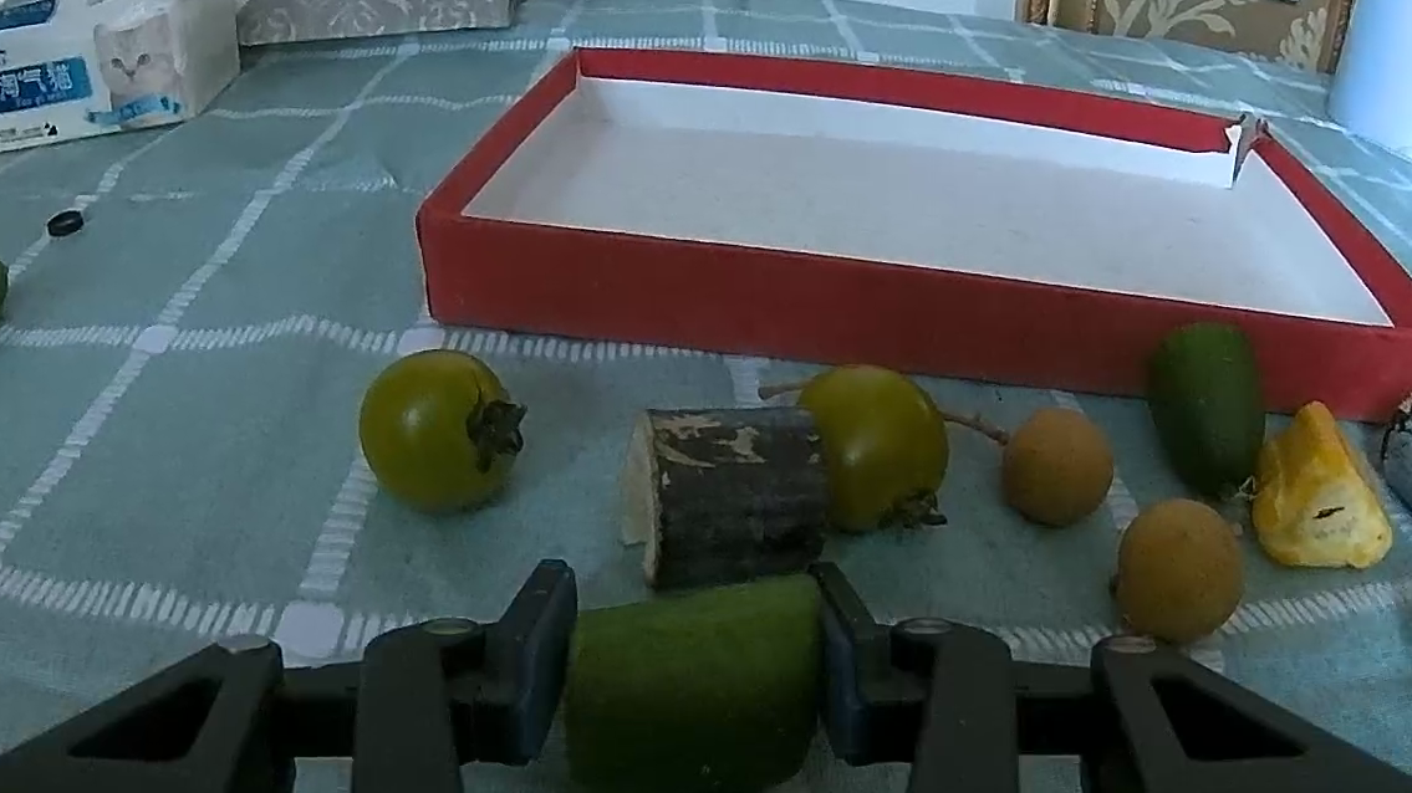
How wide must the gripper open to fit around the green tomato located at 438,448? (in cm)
3.4 cm

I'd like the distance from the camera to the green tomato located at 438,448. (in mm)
182 mm

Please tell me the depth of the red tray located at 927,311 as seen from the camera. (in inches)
9.2 in

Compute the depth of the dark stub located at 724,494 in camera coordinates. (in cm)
16.6 cm

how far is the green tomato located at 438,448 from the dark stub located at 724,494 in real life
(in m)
0.059 m

